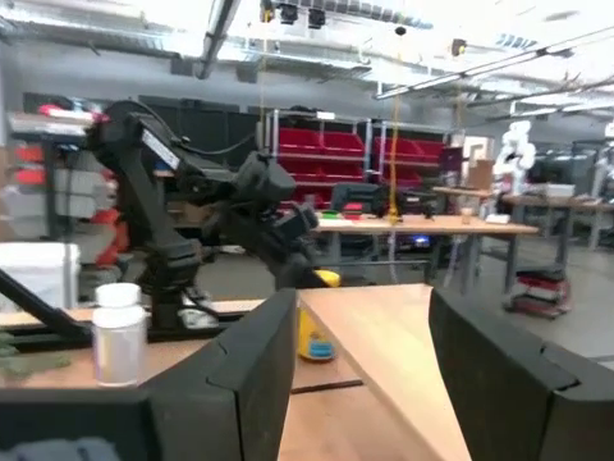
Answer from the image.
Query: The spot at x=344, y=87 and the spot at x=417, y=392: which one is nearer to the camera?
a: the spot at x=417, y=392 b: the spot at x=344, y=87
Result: a
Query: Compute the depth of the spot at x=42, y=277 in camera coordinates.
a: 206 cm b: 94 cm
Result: a
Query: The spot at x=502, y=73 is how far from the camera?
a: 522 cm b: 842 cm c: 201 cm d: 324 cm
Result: a
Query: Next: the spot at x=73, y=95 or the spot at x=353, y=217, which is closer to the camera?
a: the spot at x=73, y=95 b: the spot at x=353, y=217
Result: b
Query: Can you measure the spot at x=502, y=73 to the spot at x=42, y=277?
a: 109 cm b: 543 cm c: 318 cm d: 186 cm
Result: b
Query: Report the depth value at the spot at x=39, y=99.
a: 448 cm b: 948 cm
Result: a
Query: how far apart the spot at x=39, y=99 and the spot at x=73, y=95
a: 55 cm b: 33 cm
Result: b
